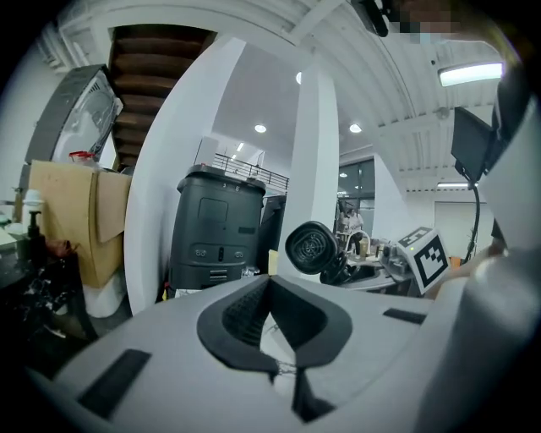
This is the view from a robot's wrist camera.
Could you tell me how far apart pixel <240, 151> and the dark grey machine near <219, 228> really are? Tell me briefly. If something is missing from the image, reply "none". That's roughly 6.02 metres.
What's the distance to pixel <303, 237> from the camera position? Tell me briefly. Roughly 0.16 metres.
